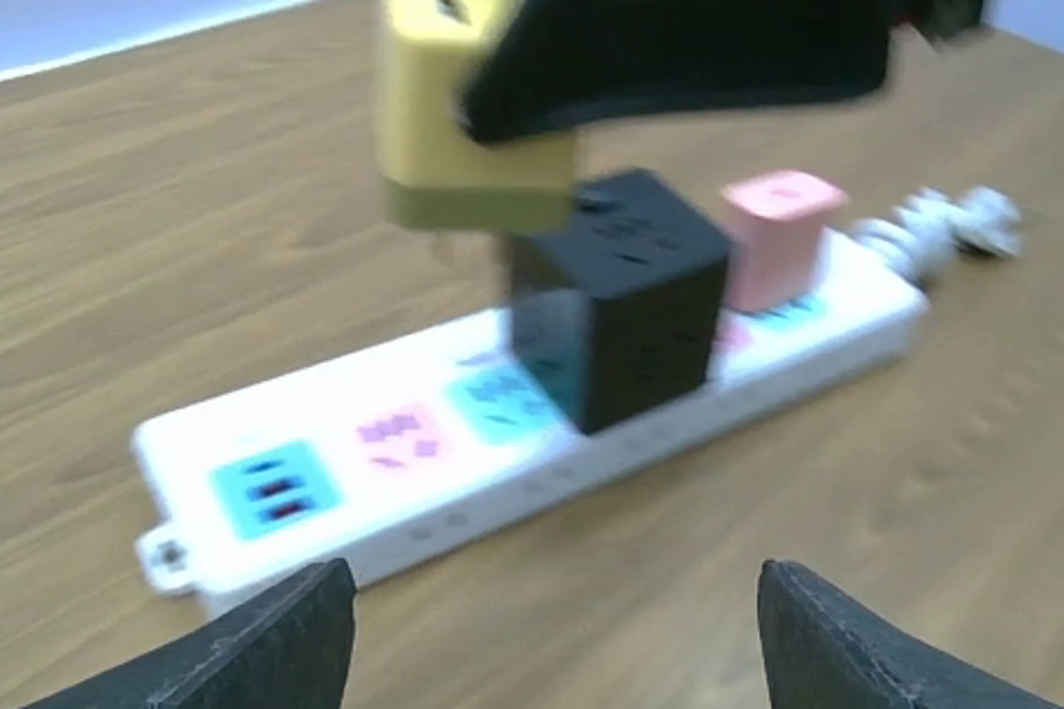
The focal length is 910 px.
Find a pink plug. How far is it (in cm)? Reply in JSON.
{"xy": [784, 208], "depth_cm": 33.5}
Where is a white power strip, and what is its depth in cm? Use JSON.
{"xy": [386, 454], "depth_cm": 29.8}
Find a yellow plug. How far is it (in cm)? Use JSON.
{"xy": [449, 180], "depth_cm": 18.9}
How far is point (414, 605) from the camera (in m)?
0.294
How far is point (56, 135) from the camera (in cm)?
46.7
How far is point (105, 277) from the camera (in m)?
0.393
